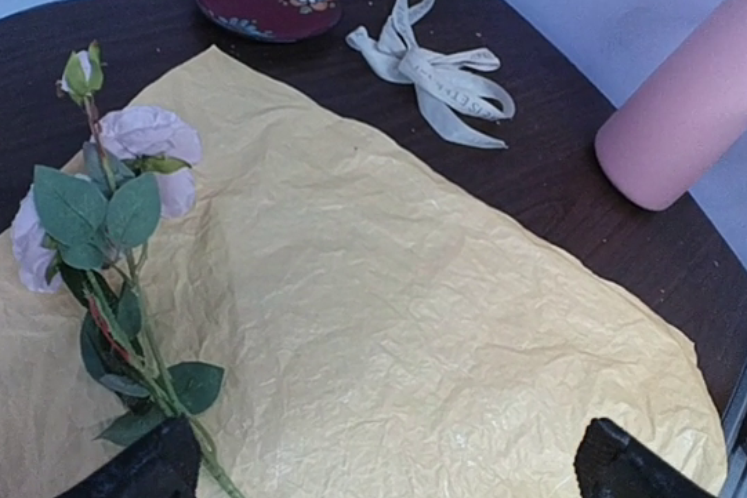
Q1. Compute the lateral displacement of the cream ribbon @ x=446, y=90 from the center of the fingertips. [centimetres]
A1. 5.3 cm to the right.

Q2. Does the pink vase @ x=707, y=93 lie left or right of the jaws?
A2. Right.

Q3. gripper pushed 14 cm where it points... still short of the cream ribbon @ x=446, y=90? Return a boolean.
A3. True

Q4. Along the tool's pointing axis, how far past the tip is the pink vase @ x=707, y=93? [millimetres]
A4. ~305 mm.

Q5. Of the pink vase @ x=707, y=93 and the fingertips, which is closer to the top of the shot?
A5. The pink vase @ x=707, y=93.

